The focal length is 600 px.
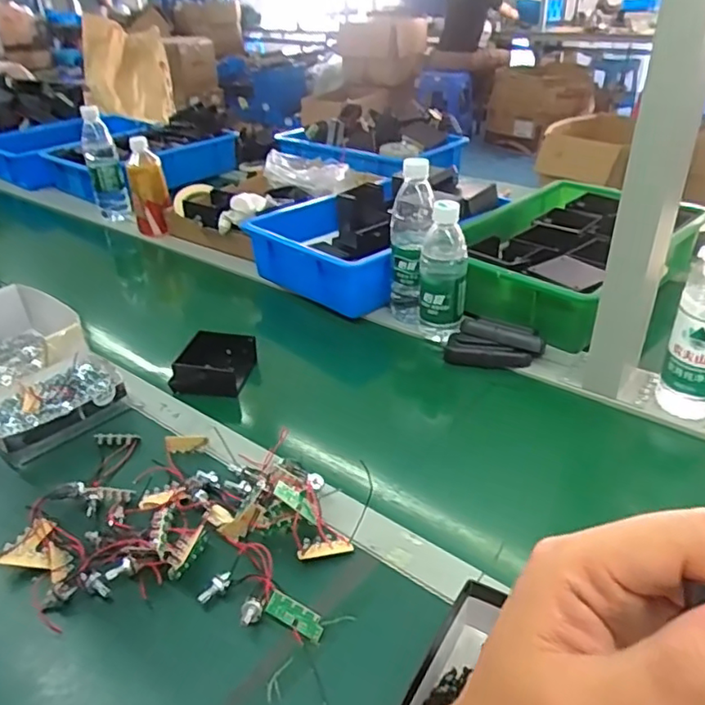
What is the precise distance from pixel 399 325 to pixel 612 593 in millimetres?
726

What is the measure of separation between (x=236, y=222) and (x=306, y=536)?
0.694 metres

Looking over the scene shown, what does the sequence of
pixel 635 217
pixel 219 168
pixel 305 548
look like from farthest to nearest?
pixel 219 168
pixel 635 217
pixel 305 548

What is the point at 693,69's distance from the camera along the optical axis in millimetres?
531

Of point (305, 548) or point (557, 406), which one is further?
point (557, 406)

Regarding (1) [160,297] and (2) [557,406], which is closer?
(2) [557,406]

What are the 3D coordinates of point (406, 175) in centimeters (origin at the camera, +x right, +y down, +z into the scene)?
(7.1, -23.0, 77.8)

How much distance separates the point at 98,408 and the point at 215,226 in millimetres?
528

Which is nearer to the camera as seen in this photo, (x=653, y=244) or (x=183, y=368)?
(x=653, y=244)

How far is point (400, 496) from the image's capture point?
1.959 ft

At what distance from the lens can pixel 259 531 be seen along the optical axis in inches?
21.12

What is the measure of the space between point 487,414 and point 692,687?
31.62 inches

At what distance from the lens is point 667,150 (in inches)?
22.52

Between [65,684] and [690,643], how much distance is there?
1.497 ft

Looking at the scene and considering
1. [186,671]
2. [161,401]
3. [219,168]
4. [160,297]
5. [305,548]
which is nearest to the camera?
[186,671]

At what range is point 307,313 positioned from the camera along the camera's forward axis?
101.4cm

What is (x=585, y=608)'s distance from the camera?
0.533ft

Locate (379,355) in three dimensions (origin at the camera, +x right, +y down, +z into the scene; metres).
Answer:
(0.044, 0.005, 0.953)

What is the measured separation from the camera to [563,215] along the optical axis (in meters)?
1.011

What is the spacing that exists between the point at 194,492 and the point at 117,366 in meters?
0.232

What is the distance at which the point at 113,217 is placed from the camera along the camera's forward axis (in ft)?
4.325

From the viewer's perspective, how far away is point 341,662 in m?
0.447

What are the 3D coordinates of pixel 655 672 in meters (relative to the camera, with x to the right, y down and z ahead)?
(0.070, 0.074, 0.138)
